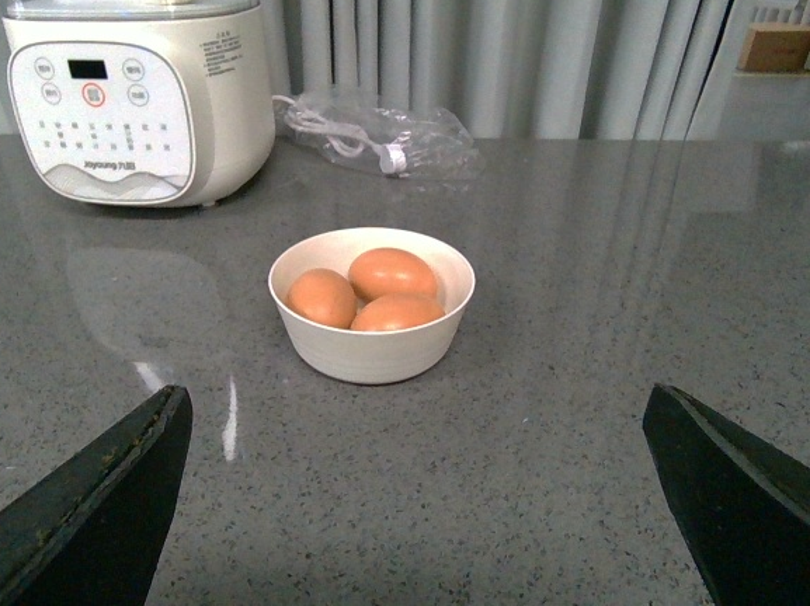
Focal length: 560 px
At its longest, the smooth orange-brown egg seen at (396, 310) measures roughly two inches.
